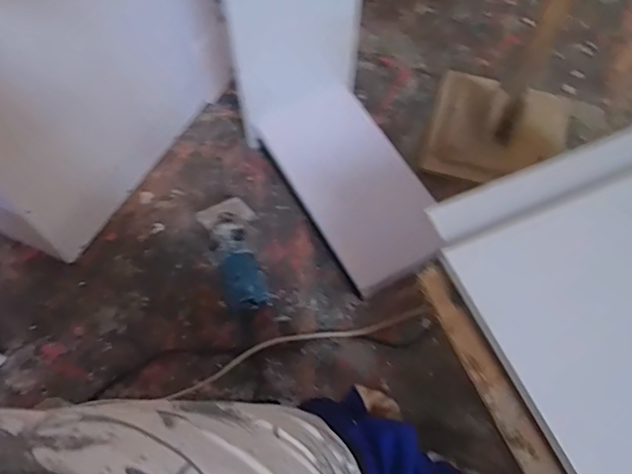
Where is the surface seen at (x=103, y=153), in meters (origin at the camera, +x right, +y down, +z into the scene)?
(-0.463, -0.182, 1.138)

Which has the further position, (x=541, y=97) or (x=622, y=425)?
(x=541, y=97)

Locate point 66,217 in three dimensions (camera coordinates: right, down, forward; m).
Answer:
(-0.522, -0.041, 1.103)

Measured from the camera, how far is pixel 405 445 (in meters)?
0.547

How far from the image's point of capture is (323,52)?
1.042 m

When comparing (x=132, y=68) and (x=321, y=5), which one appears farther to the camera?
(x=132, y=68)

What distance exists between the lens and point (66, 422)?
0.666 ft

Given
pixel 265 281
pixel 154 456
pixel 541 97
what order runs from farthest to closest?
pixel 541 97 > pixel 265 281 > pixel 154 456

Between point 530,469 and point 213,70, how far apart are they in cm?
107.7

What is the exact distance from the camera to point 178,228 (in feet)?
3.611

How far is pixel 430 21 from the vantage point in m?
1.430

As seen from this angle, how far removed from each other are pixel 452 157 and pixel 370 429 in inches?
29.66

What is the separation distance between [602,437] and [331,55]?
0.859 metres

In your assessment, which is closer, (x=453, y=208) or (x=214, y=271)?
(x=453, y=208)

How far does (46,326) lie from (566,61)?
54.57 inches

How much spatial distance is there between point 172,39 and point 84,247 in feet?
1.603

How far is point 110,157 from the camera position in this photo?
1150 millimetres

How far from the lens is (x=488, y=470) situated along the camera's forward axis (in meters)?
0.829

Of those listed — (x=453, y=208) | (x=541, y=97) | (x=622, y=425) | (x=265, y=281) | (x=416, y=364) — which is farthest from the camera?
(x=541, y=97)

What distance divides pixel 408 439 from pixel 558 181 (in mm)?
363

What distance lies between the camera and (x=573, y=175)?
2.013 ft

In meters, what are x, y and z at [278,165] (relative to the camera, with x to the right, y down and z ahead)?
(-0.085, -0.167, 1.184)

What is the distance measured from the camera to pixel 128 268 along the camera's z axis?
3.497ft
